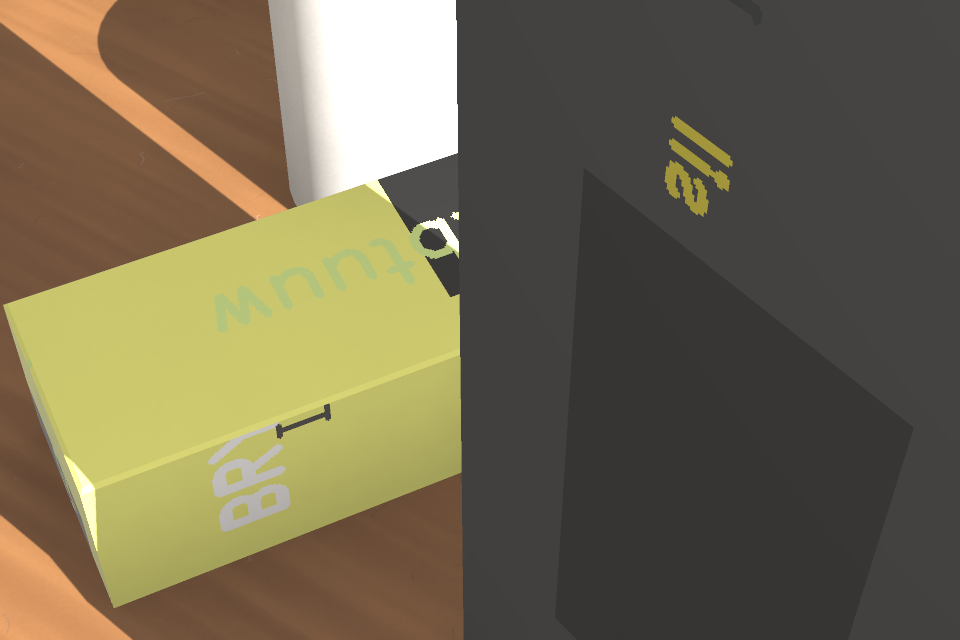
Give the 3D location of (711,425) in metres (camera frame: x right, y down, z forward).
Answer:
(0.026, 0.012, 0.202)

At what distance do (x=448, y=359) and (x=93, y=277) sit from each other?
7.0cm

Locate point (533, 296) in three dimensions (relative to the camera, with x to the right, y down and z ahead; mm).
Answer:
(7, -3, 219)

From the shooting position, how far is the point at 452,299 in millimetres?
332

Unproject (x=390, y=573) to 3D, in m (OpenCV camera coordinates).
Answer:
(-0.017, 0.048, 0.338)

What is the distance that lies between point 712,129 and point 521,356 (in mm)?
65

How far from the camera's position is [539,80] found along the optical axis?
0.632 feet

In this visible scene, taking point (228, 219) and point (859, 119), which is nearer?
point (859, 119)

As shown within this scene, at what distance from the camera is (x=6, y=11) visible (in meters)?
0.445

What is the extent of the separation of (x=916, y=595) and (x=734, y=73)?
0.198 feet

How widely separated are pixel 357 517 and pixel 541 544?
96 millimetres

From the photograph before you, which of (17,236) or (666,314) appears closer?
(666,314)

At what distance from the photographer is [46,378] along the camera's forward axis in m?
0.320

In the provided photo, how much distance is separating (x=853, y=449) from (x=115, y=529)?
170 mm

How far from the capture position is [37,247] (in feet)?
1.289

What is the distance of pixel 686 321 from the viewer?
19.4 centimetres

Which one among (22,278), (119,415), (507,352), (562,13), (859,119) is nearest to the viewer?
(859,119)

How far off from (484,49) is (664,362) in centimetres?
4.1

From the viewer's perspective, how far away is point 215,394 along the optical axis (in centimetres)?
31.7

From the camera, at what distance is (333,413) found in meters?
0.320

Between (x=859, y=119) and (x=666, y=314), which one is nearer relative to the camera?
(x=859, y=119)

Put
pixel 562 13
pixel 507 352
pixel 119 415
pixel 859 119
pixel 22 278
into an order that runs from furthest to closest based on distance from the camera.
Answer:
pixel 22 278 → pixel 119 415 → pixel 507 352 → pixel 562 13 → pixel 859 119

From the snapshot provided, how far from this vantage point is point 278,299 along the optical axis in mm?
332
